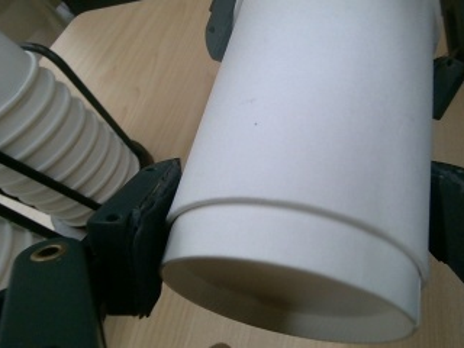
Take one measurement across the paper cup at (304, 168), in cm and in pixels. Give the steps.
True size ≈ 6.0 cm
Edge pixels: (186, 165), (428, 172)
Size in pixels = √((428 − 186)² + (172 − 165)²) = 242 px
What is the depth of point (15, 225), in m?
0.195
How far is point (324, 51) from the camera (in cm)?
7.7
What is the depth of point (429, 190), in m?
0.080
